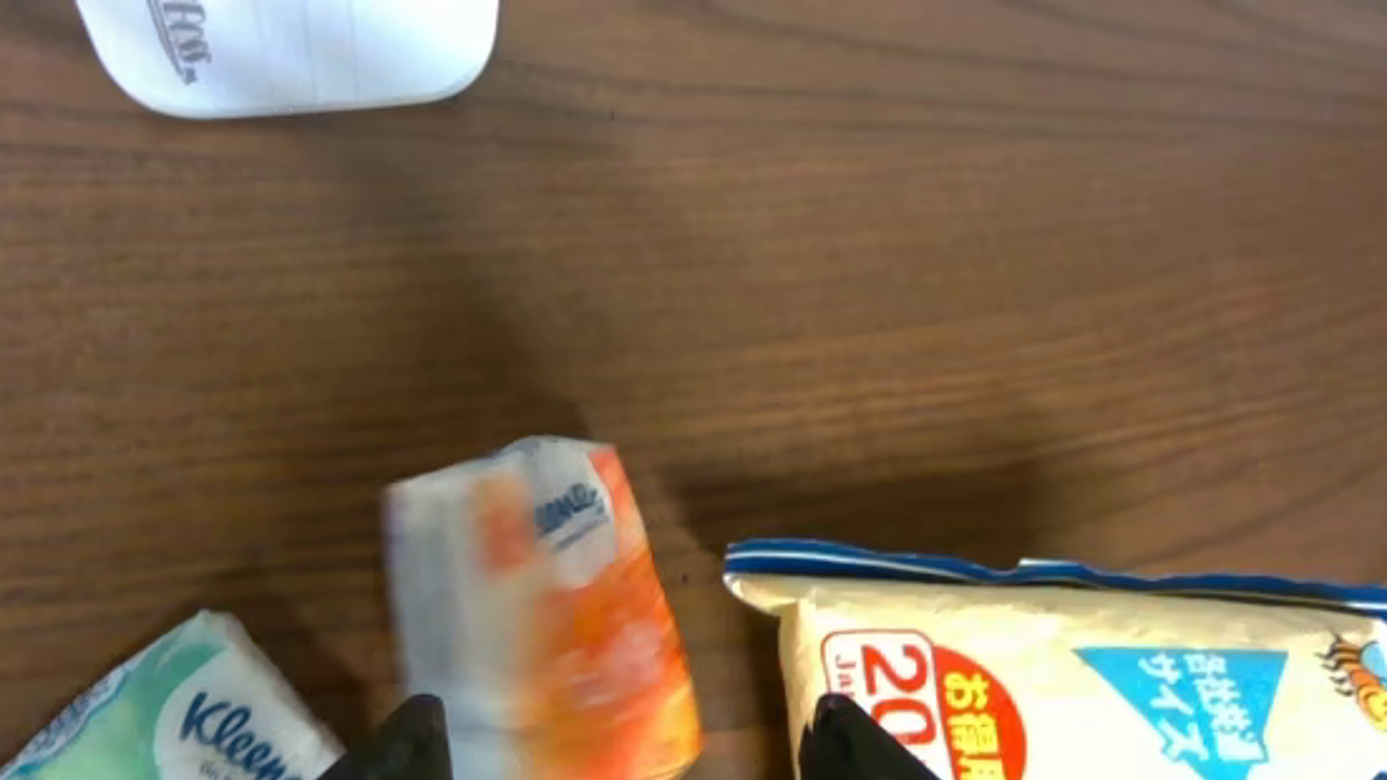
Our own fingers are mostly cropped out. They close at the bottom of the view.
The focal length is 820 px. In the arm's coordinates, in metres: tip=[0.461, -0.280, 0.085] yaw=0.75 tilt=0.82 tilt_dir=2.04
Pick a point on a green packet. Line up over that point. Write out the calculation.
Green packet: pixel (187, 746)
Where the gripper would land: (525, 739)
Error right in the picture ≈ -0.056 m
Error up in the picture ≈ -0.001 m
Picture right, in the arm's axes = (cos(yaw), sin(yaw)) = (cos(0.75), sin(0.75)) = (0.732, 0.682)
Picture up, in the arm's axes = (-sin(yaw), cos(yaw)) = (-0.682, 0.732)
Move = error right * picture right + error up * picture up = -0.056 * (0.732, 0.682) + (-0.001) * (-0.682, 0.732) = (-0.040, -0.039) m
Target = tip + move = (0.461, -0.280) + (-0.040, -0.039) = (0.421, -0.319) m
Length of the move = sqrt((-0.040)^2 + (-0.039)^2) = 0.056 m
Already lined up (within 0.02 m)? 0.056 >= 0.02, so no
